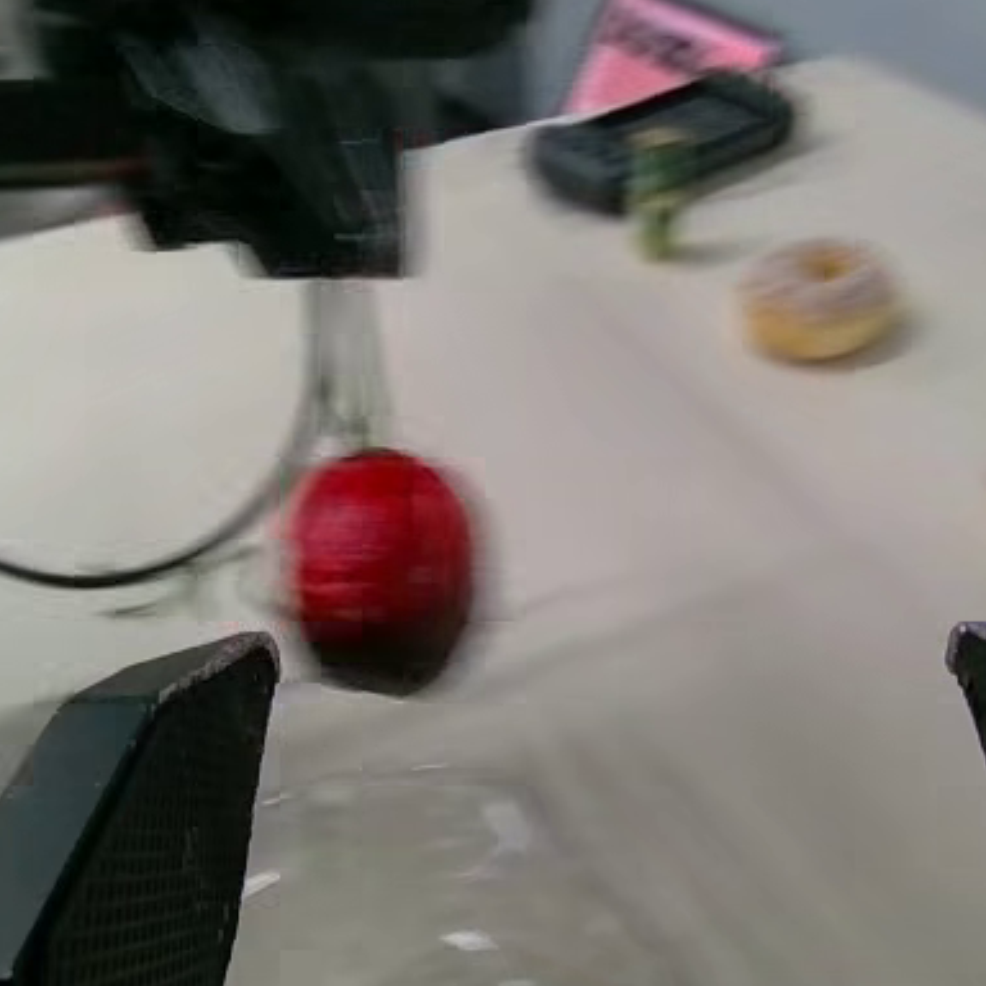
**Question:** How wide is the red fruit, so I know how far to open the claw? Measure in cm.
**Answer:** 2.1

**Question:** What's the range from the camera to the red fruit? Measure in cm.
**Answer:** 10.9

